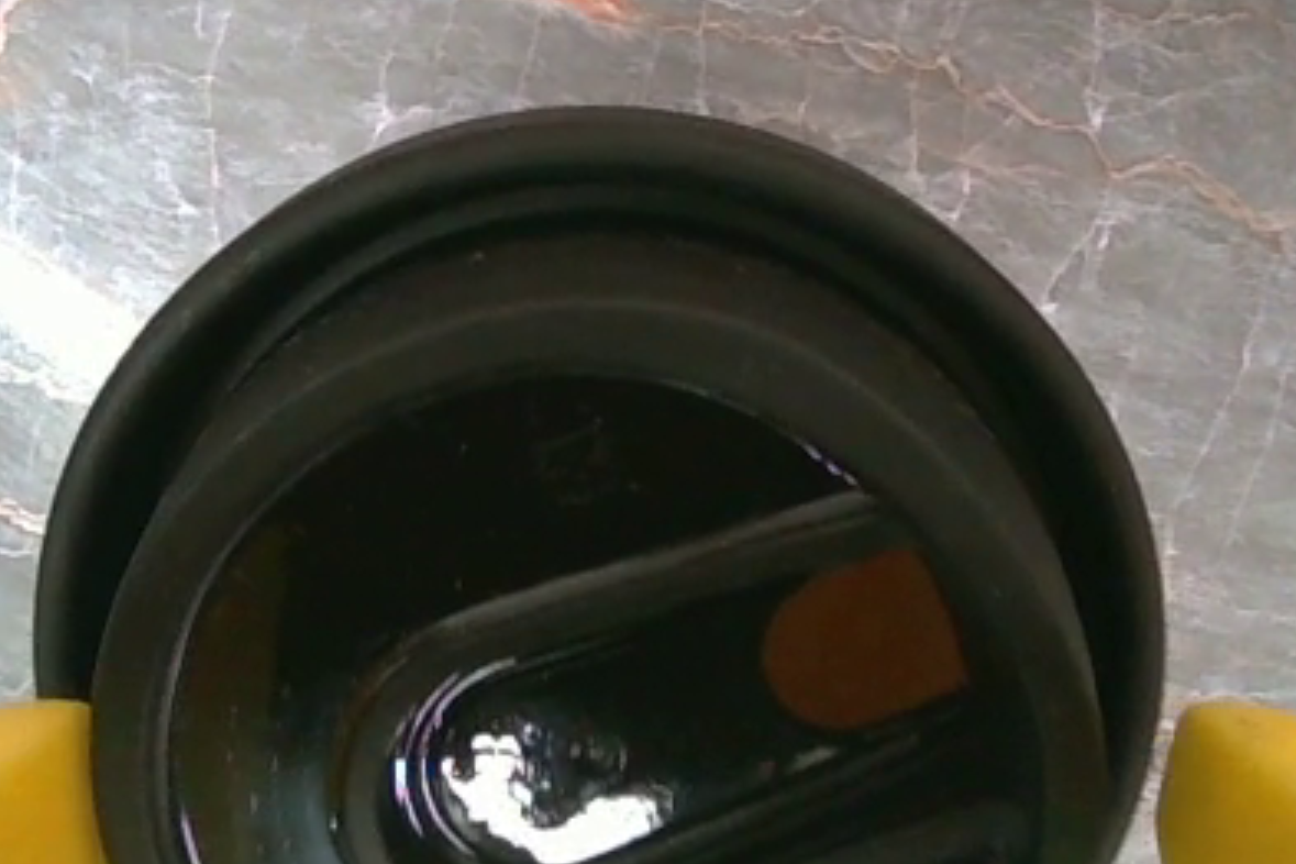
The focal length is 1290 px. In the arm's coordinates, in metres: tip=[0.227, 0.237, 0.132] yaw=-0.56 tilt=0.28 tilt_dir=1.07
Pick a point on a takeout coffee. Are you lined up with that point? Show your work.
Takeout coffee: at (605, 621)
Spot straight below the gripper: (638, 761)
Error right in the picture: about -0.002 m
Error up in the picture: about 0.011 m
Picture right, in the arm's axes = (cos(yaw), sin(yaw)) = (cos(-0.56), sin(-0.56)) = (0.847, -0.531)
Picture up, in the arm's axes = (-sin(yaw), cos(yaw)) = (0.531, 0.847)
Move = error right * picture right + error up * picture up = -0.002 * (0.847, -0.531) + 0.011 * (0.531, 0.847) = (0.004, 0.010) m
New position = tip + move = (0.227, 0.237) + (0.004, 0.010) = (0.231, 0.247) m
Distance to move = sqrt(0.004^2 + 0.010^2) = 0.011 m
Lined up (within 0.02 m)? 0.011 < 0.02, so yes
